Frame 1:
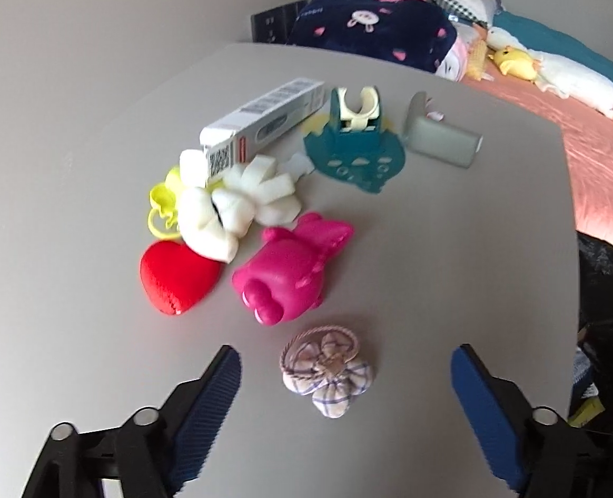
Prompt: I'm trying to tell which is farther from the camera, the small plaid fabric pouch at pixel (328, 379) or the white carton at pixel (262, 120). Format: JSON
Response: {"value": "white carton"}

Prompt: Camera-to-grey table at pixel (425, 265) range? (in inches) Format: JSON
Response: {"value_in": 7.1}

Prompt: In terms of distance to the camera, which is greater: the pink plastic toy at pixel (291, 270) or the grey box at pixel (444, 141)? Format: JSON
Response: {"value": "grey box"}

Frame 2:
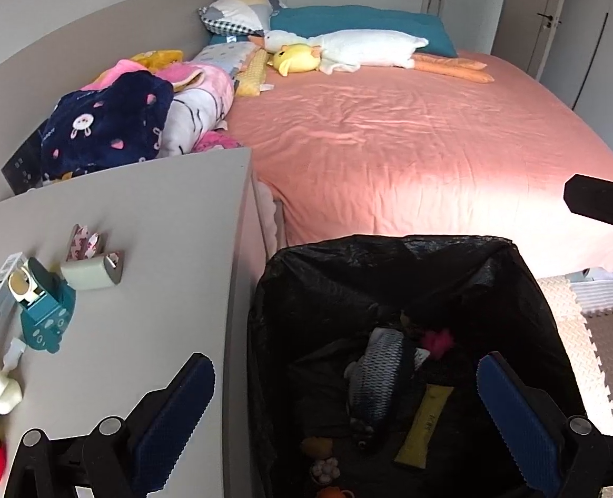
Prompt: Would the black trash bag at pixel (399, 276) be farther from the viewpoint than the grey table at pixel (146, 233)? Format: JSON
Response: {"value": true}

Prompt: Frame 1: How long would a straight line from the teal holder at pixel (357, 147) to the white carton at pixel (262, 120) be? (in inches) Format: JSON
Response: {"value_in": 3.0}

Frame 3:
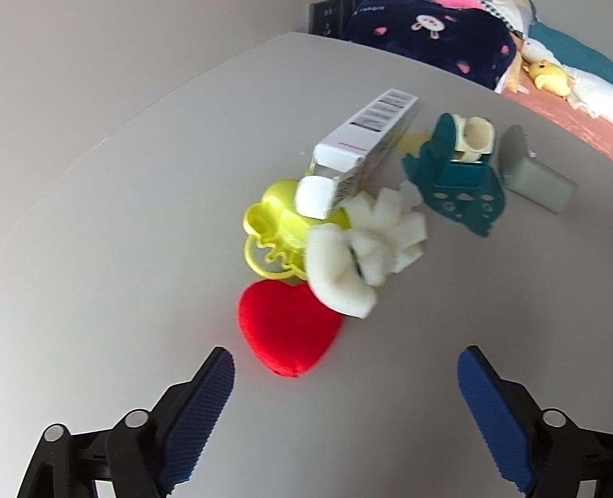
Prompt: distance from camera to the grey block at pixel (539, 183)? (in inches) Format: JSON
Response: {"value_in": 7.5}

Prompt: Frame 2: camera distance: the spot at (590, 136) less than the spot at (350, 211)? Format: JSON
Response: {"value": false}

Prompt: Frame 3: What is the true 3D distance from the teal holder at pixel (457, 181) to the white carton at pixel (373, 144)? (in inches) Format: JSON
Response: {"value_in": 3.3}

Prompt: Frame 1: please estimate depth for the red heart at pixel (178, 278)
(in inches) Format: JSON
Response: {"value_in": 6.2}

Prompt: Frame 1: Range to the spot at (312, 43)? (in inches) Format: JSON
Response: {"value_in": 19.3}

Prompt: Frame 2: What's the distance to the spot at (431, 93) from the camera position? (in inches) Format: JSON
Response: {"value_in": 44.0}

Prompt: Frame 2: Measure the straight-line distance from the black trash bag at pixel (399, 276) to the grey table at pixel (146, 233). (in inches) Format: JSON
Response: {"value_in": 11.9}

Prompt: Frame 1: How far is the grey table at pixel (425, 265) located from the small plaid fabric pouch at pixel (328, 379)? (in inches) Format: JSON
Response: {"value_in": 3.6}

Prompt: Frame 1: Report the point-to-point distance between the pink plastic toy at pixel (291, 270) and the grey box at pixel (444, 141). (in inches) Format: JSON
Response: {"value_in": 6.4}

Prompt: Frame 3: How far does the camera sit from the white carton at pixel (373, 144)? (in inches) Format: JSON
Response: {"value_in": 6.4}

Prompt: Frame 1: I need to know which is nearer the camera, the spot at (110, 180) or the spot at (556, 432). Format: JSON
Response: {"value": "spot at (556, 432)"}

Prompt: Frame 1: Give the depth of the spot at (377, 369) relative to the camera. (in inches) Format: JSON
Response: {"value_in": 5.8}

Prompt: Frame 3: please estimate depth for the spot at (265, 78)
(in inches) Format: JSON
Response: {"value_in": 12.2}

